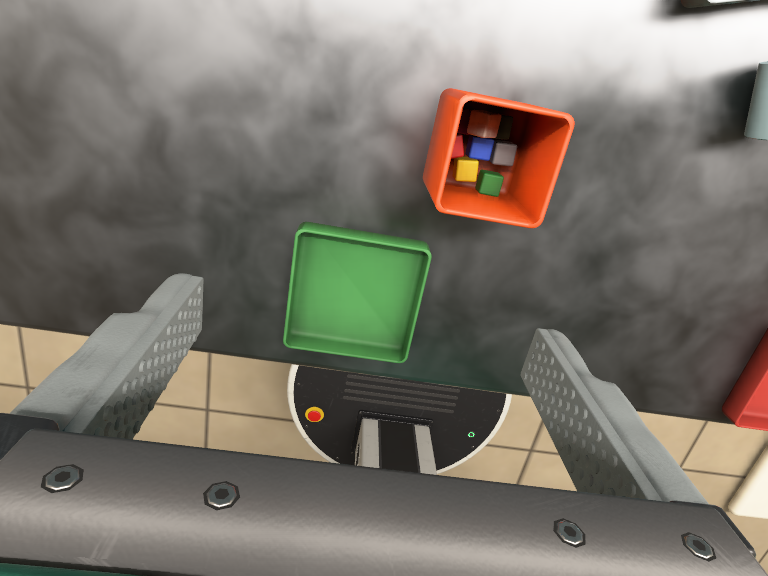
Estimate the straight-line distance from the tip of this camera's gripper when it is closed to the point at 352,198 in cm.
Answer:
28.0

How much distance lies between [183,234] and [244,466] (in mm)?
406

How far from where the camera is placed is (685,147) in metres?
0.418

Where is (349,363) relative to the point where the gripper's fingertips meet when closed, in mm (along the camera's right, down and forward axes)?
(-31, 64, 336)

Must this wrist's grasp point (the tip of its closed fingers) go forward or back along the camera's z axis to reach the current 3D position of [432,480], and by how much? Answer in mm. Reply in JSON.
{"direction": "back", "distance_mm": 88}

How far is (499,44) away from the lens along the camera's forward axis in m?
0.380

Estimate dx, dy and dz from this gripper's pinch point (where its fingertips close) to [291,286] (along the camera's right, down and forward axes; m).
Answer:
(-0.078, -0.015, 0.269)

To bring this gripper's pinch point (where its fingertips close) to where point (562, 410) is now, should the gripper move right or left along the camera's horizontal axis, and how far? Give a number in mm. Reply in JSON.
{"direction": "right", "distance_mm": 56}

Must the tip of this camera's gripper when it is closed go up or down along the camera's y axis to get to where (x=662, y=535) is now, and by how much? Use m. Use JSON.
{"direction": "down", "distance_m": 0.024}

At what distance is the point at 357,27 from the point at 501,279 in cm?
25.1

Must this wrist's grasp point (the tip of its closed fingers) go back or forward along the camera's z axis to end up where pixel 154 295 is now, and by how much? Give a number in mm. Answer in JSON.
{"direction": "back", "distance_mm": 27}

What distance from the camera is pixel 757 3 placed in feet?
1.225

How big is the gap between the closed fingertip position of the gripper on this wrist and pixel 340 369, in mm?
349

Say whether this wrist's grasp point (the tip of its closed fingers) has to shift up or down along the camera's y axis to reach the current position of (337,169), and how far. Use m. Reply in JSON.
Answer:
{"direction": "up", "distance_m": 0.116}

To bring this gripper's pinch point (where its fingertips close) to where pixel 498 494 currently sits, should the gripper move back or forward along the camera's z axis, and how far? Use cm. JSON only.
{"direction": "back", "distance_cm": 8.8}

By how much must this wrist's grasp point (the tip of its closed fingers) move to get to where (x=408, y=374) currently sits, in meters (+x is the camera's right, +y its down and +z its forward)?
(0.030, 0.077, 0.343)

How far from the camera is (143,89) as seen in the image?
1.267 ft

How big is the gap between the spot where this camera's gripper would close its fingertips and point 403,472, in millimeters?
89

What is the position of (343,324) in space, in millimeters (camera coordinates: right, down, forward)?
(-40, 36, 477)

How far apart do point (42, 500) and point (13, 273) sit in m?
0.491
